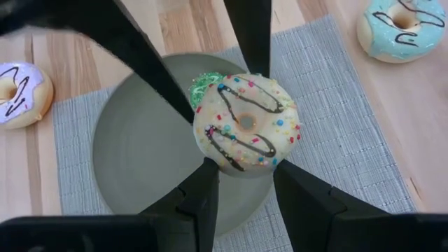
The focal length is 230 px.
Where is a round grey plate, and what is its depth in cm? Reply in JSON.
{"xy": [147, 157], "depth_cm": 25.0}
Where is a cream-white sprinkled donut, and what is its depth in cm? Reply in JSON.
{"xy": [246, 124], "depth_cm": 10.2}
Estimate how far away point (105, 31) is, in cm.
8.8
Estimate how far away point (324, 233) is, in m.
0.06
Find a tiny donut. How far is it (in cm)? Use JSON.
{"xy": [25, 82], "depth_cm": 26.0}
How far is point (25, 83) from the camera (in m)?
0.26
